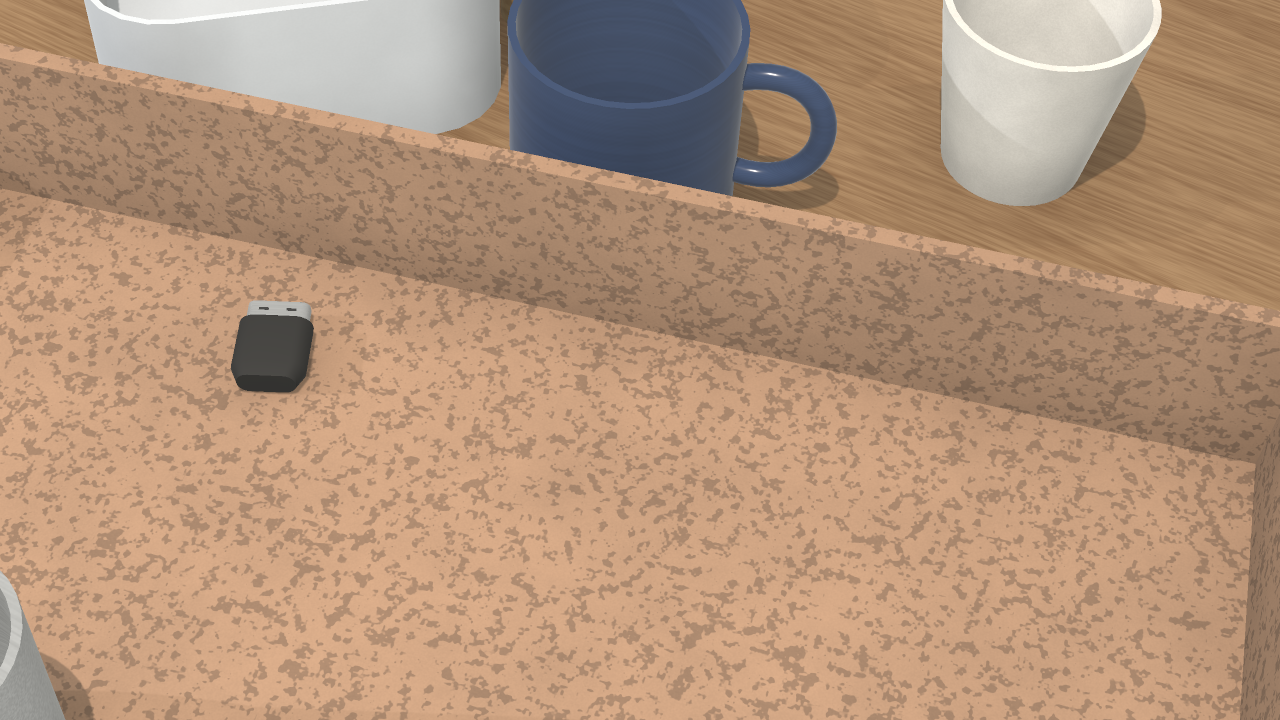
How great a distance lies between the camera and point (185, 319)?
71.7 centimetres

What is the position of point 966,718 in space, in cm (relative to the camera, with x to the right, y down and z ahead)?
(10.6, 11.6, 62.3)

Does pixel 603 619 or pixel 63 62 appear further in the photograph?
pixel 63 62

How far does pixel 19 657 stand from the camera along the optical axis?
526 mm

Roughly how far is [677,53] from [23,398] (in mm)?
282

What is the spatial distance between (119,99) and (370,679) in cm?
23.5

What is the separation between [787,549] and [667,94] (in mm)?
215

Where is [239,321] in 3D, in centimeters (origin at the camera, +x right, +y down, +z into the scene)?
(-14.9, -1.4, 71.7)

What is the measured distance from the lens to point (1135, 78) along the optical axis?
82.7cm

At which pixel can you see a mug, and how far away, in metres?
[646,71], 0.778 metres

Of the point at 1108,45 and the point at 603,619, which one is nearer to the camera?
the point at 603,619

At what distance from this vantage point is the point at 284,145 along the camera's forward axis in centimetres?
69.5

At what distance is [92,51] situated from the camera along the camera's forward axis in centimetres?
81.2

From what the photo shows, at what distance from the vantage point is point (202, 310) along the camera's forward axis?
720mm

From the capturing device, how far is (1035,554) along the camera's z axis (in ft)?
2.181

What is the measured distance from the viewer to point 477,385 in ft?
2.305

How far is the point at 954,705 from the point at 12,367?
35.6 cm

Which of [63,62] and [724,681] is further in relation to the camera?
[63,62]
